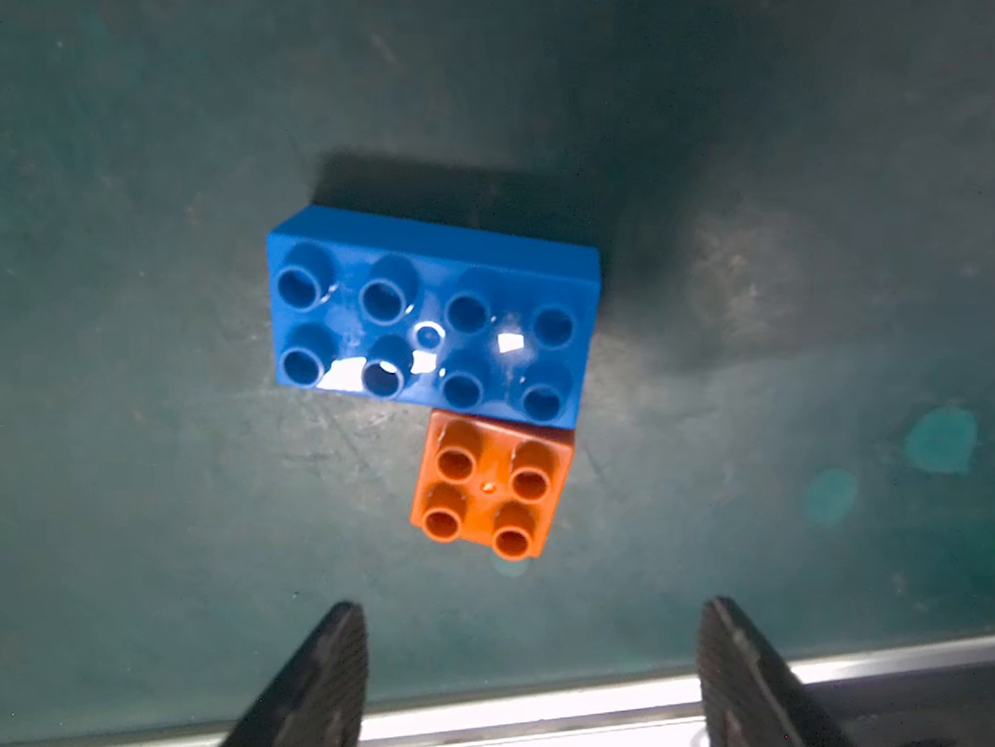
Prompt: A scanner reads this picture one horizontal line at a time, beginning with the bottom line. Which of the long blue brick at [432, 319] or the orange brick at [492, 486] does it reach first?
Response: the orange brick

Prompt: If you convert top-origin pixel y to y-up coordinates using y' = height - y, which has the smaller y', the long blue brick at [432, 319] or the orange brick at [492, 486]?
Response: the orange brick

